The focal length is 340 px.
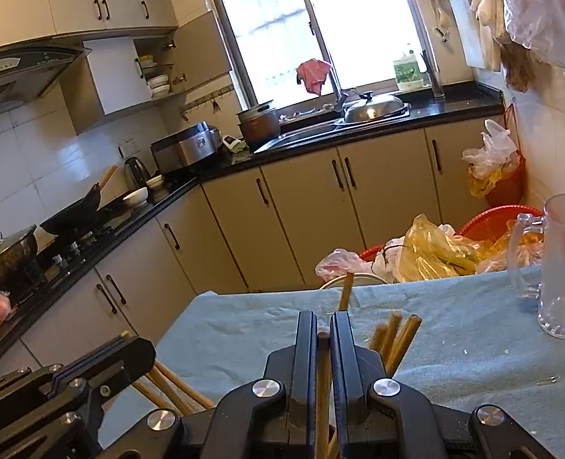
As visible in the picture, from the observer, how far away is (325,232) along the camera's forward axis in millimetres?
1534

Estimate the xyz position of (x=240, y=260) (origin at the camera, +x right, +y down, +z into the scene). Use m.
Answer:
(-0.226, 0.167, 1.796)

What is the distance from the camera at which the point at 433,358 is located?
334mm

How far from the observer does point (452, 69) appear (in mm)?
1406

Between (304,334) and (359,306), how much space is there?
382 millimetres

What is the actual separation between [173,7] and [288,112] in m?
1.062

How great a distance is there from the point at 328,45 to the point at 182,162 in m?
1.024

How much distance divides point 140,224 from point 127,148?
0.833 meters

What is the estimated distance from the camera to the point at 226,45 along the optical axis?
1799 mm

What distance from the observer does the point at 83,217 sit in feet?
4.017

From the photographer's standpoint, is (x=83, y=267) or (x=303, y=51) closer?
(x=83, y=267)

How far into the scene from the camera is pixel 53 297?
87.3 cm

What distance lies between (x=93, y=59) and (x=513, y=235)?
5.803ft

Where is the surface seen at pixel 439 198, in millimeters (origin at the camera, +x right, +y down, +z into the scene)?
(637, -130, 1265)

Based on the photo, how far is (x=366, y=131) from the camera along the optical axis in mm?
1251

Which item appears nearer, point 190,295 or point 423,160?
point 423,160

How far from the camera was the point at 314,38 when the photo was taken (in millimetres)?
1712

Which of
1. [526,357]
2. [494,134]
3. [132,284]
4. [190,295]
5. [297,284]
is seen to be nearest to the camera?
[526,357]

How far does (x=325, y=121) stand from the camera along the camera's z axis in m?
1.703

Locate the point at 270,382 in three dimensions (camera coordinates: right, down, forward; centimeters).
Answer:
(-0.4, 4.0, 8.1)

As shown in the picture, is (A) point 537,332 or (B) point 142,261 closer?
(A) point 537,332

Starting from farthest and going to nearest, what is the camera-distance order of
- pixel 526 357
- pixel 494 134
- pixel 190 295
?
pixel 190 295
pixel 494 134
pixel 526 357

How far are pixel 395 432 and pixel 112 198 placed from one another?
6.266 feet
